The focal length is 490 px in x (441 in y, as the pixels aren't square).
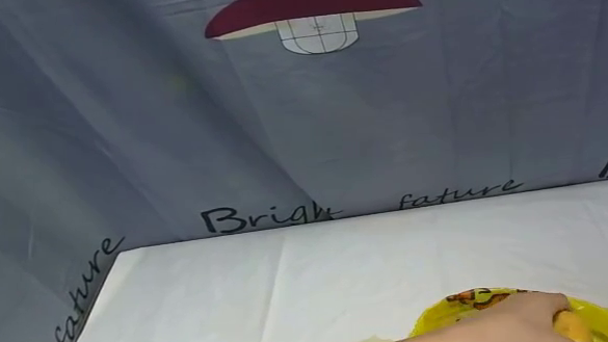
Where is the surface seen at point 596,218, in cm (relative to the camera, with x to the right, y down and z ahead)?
(41.2, 7.6, 63.5)

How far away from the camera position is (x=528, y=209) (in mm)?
683

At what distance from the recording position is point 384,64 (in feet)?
1.706

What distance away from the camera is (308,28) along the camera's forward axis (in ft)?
1.630

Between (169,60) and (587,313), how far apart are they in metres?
0.530

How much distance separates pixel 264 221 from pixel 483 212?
1.071 ft

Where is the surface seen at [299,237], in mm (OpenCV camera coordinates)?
(-5, 109, 755)

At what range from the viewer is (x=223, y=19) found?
19.47 inches

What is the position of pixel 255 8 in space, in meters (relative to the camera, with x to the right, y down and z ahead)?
(-0.044, -0.168, 0.484)

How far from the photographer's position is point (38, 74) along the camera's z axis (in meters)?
0.594

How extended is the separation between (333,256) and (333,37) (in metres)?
0.354

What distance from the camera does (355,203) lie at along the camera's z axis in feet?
2.399

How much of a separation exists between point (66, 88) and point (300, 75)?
0.252m

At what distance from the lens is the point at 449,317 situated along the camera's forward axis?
0.515 m

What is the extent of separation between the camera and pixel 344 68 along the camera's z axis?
529 millimetres

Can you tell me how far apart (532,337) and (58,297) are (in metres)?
0.584

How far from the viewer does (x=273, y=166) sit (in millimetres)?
674
